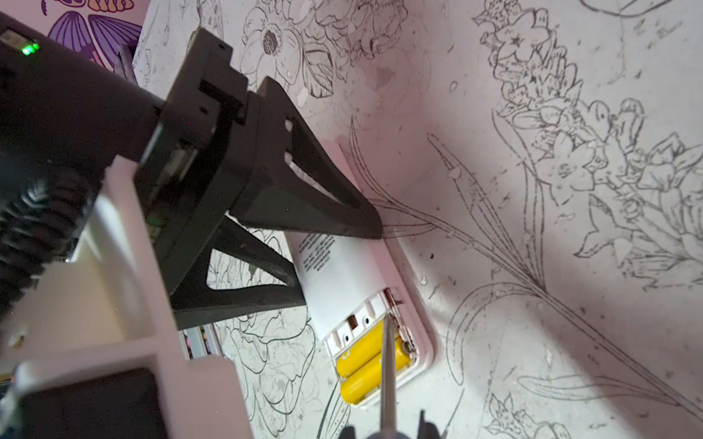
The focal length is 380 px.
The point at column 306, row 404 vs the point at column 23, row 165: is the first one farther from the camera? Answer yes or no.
Yes
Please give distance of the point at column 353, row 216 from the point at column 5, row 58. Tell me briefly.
Somewhere around 0.118 metres.
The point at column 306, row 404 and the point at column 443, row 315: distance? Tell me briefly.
About 0.109 metres apart.
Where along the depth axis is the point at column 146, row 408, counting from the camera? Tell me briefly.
Depth: 0.095 metres.
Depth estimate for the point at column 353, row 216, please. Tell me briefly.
Somewhere near 0.169 metres.
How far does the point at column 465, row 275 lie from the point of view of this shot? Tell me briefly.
0.155 metres.
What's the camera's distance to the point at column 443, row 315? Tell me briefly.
It's about 0.161 metres away.
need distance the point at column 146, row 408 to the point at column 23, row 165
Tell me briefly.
Around 0.079 metres.
